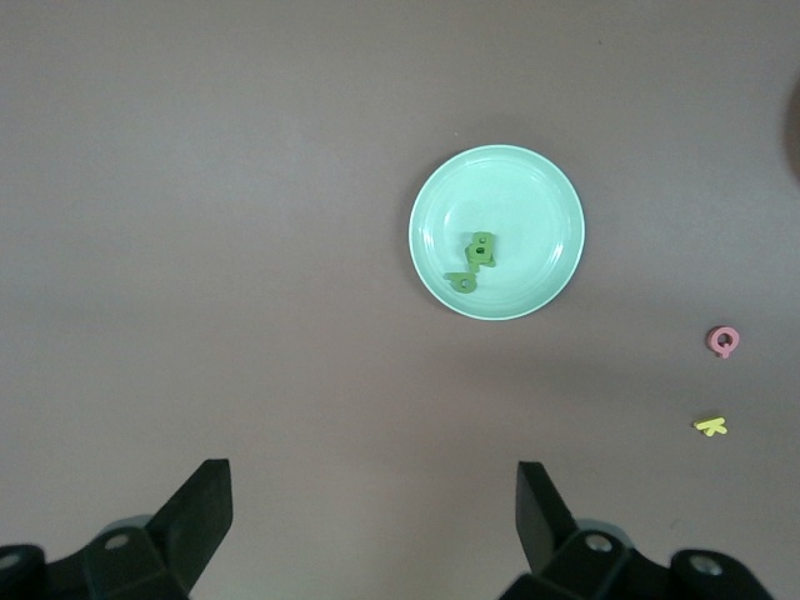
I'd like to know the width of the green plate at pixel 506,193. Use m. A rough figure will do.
~0.20 m.
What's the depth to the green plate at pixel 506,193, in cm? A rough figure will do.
~57 cm.
